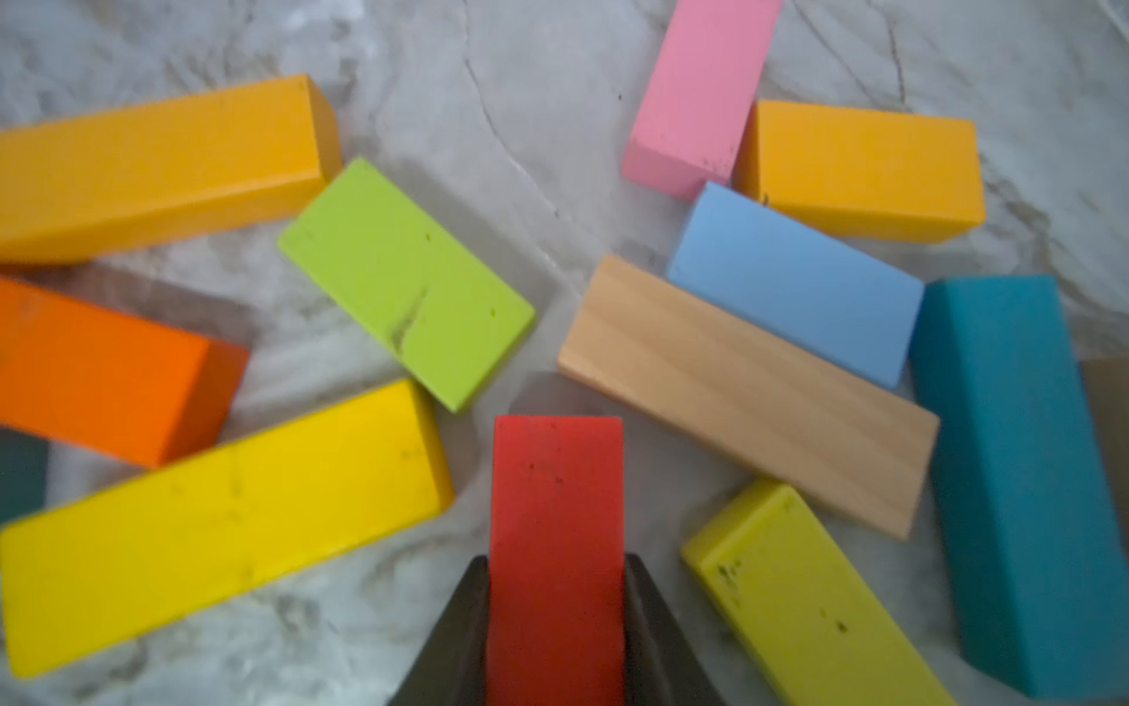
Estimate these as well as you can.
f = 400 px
The true width of the lime green block seen at <407, 283> is 2.9 cm.
In the real world, the longest dimension of the lime green block seen at <407, 283> is about 6.0 cm.
Measured in 3D, the distance from the long yellow block seen at <224, 519> to the pink block seen at <695, 92> is 14.8 cm.
The segment joining the lime green block seen at <407, 283> and the plain wood block seen at <745, 392> has a length of 8.4 cm.
